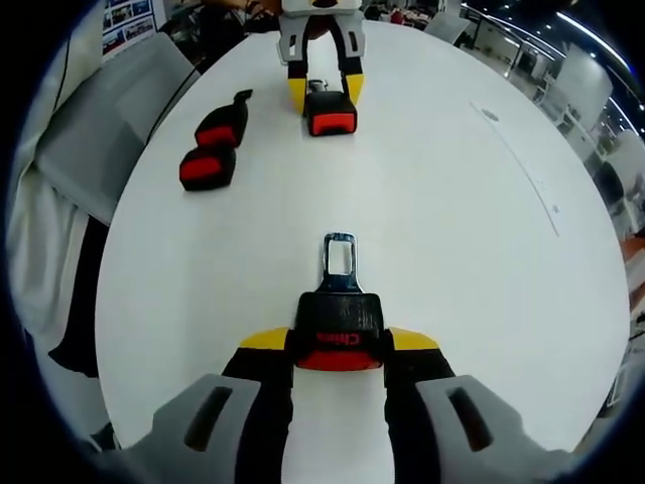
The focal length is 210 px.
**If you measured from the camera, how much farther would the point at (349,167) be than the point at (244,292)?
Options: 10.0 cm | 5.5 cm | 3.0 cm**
5.5 cm

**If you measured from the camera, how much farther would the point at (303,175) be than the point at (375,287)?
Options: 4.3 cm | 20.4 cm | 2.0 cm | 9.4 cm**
4.3 cm

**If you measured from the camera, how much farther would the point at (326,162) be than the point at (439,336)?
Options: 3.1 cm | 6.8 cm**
6.8 cm

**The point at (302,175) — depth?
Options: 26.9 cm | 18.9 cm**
18.9 cm

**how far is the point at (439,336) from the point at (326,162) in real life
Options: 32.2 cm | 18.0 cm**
18.0 cm

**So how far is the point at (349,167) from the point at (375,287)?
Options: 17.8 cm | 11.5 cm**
11.5 cm

